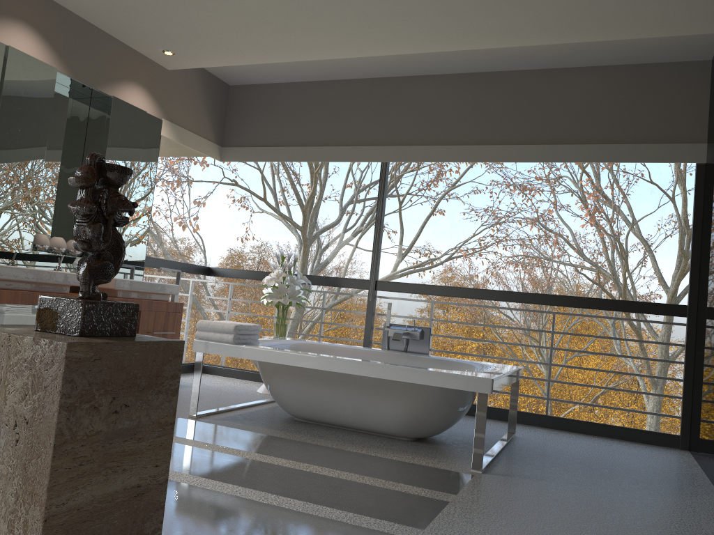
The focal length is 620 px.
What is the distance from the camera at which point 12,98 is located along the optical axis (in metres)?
4.15

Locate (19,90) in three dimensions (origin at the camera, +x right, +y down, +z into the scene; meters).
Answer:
(-2.29, -1.16, 4.19)

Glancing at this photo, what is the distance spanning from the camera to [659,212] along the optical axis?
6693 mm

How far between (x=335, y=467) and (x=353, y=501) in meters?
0.54

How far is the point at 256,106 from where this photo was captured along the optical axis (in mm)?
6330

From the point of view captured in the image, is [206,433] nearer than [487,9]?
Yes

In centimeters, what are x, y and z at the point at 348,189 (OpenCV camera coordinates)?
(-10, -94, 801)

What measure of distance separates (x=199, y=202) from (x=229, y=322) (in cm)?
1183

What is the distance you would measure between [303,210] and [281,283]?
1192 cm

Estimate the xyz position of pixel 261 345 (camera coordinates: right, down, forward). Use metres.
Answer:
(-0.70, 0.62, 4.55)

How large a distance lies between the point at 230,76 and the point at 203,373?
3.01 metres

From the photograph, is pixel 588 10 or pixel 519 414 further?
pixel 519 414

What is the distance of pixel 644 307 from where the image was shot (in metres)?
4.82

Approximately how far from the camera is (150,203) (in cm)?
547

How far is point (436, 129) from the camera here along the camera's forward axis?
18.3 ft

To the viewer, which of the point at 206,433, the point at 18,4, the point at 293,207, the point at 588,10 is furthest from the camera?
the point at 293,207

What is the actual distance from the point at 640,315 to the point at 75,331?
59.9ft

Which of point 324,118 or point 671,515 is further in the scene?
point 324,118

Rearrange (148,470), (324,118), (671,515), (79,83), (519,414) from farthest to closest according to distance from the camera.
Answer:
1. (324,118)
2. (519,414)
3. (79,83)
4. (671,515)
5. (148,470)

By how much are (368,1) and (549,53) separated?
5.86 feet

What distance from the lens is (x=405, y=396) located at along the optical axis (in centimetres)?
374

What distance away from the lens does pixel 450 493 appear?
2859mm

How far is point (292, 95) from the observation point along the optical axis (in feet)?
20.3
